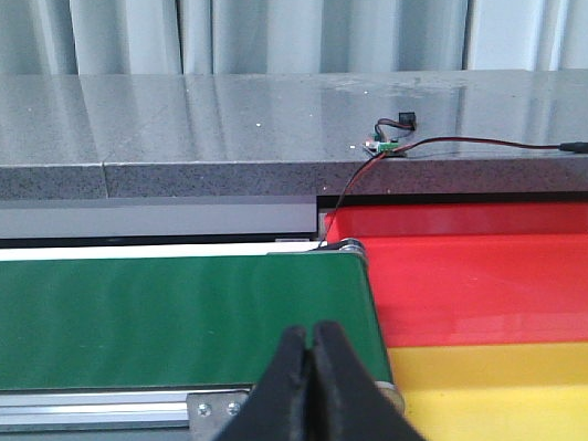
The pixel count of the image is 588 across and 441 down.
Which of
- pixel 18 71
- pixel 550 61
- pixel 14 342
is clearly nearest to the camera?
pixel 14 342

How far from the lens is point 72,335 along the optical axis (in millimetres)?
339

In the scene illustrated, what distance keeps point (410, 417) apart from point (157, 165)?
1.157ft

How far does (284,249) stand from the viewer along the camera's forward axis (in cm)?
59.2

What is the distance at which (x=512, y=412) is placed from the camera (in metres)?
0.361

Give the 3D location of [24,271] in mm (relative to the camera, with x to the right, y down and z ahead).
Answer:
(-199, 38, 410)

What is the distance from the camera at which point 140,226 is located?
0.611 metres

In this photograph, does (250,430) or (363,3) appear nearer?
(250,430)

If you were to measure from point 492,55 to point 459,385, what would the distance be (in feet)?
3.021

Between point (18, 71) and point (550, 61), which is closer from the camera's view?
point (550, 61)

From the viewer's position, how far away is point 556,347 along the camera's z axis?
37.6cm

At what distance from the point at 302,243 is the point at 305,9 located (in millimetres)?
711

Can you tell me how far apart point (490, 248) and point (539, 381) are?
21.9cm

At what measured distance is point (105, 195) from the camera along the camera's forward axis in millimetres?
580

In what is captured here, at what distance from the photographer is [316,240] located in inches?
24.36

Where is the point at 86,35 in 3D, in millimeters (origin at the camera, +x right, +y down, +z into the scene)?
(-429, -382, 1144)

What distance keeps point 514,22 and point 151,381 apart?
3.511 ft

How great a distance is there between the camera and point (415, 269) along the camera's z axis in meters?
0.542

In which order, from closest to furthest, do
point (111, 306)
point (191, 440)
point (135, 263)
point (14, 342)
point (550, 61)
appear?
point (191, 440) → point (14, 342) → point (111, 306) → point (135, 263) → point (550, 61)

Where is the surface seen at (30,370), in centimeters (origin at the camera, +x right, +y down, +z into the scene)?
(-14.7, 8.4, 31.0)

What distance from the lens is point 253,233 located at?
0.617m

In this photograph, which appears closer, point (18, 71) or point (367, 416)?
point (367, 416)

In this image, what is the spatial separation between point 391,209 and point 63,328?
360 millimetres
